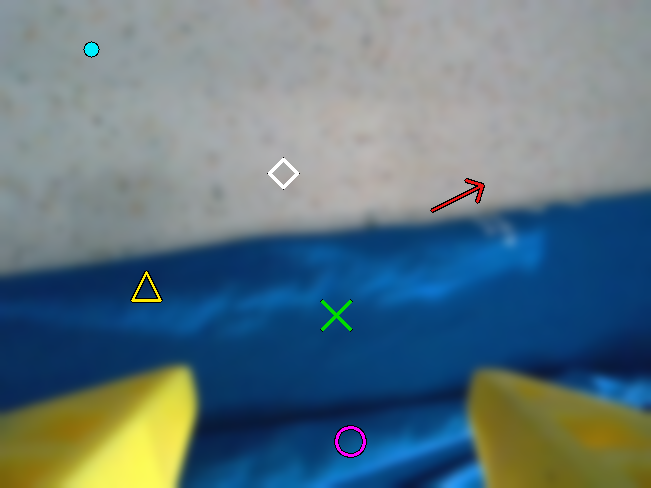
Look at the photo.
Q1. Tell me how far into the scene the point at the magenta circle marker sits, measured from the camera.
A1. I'd say 6.2 inches.

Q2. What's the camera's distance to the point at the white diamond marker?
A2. It's about 5.8 inches away.

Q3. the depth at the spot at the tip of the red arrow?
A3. The depth is 7.6 inches.

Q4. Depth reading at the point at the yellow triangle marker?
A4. Around 4.8 inches.

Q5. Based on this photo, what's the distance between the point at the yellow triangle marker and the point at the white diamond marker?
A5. About 2.4 inches, straight-line.

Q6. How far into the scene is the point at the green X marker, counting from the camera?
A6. 6.1 inches from the camera.

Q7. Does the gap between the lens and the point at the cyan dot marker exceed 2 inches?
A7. yes

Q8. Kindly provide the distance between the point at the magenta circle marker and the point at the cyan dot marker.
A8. My estimate is 6.4 inches.

